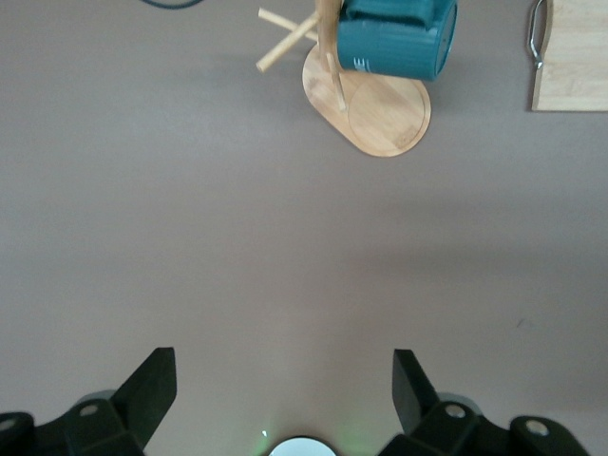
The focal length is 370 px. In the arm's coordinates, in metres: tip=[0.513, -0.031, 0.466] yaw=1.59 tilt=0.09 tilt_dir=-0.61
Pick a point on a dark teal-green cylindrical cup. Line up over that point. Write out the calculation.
Dark teal-green cylindrical cup: pixel (402, 38)
Going straight down, the gripper lands at: (316, 223)
Error right in the picture ≈ 0.089 m
Error up in the picture ≈ 0.205 m
Picture right, in the arm's axes = (cos(yaw), sin(yaw)) = (cos(1.59), sin(1.59)) = (-0.019, 1.000)
Picture up, in the arm's axes = (-sin(yaw), cos(yaw)) = (-1.000, -0.019)
Move = error right · picture right + error up · picture up = 0.089 · (-0.019, 1.000) + 0.205 · (-1.000, -0.019) = (-0.207, 0.085) m
New position = tip + move = (0.513, -0.031) + (-0.207, 0.085) = (0.306, 0.054) m
Length of the move = √((-0.207)² + 0.085²) = 0.224 m
Lined up before the move (within 0.02 m)? 0.224 ≥ 0.02, so no
